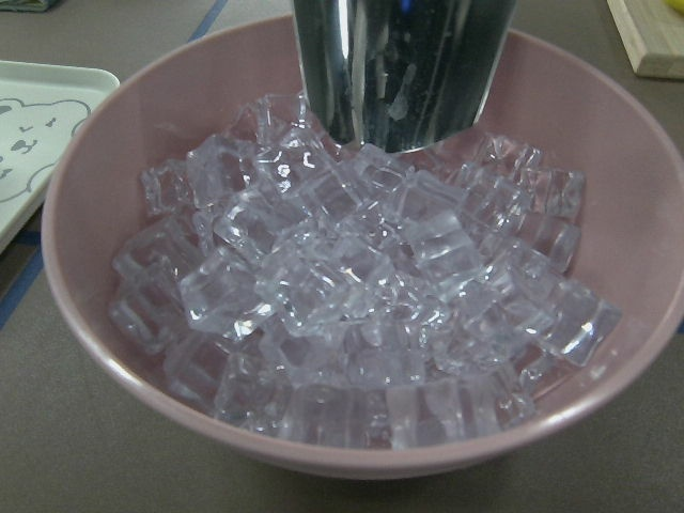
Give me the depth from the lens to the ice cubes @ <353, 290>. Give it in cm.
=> 16.5 cm
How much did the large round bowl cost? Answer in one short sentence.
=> I can't tell the bowl's price from the photo.
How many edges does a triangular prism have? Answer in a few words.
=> Nine edges
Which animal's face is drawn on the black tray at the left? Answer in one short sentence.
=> The tray is white rather than black, and it has a bear's face on it.
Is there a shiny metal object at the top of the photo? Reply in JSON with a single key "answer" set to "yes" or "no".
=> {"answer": "yes"}
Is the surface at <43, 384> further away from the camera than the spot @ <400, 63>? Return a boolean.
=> true
